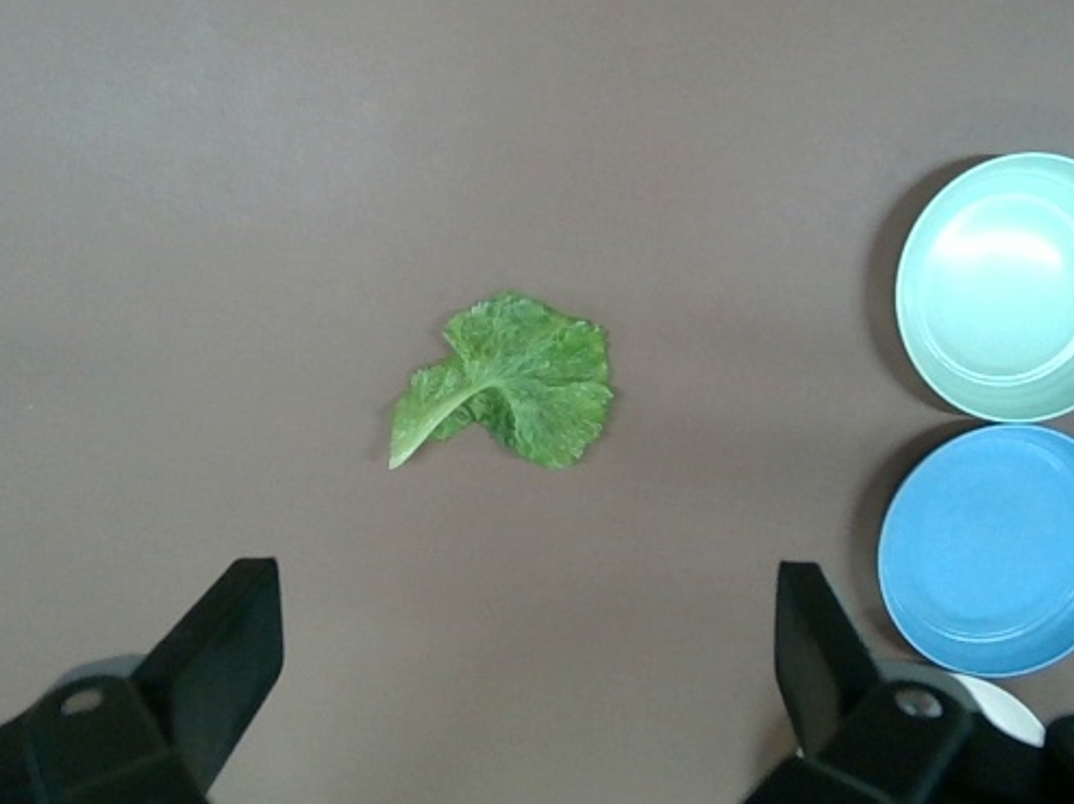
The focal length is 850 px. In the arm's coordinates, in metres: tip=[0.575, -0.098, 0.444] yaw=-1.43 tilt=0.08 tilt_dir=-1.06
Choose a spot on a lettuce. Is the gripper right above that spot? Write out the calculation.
Lettuce: pixel (522, 374)
Spot straight below the gripper: (519, 343)
Error right in the image ≈ 0.002 m
Error up in the image ≈ -0.021 m
Image right, in the arm's axes = (cos(yaw), sin(yaw)) = (cos(-1.43), sin(-1.43)) = (0.140, -0.990)
Image up, in the arm's axes = (-sin(yaw), cos(yaw)) = (0.990, 0.140)
Move = error right × image right + error up × image up = 0.002 × (0.140, -0.990) + (-0.021) × (0.990, 0.140) = (-0.021, -0.005) m
Goal = tip + move = (0.575, -0.098) + (-0.021, -0.005) = (0.554, -0.103) m
Length of the move = √((-0.021)² + (-0.005)²) = 0.022 m
Lined up (within 0.02 m)? 0.022 ≥ 0.02, so no
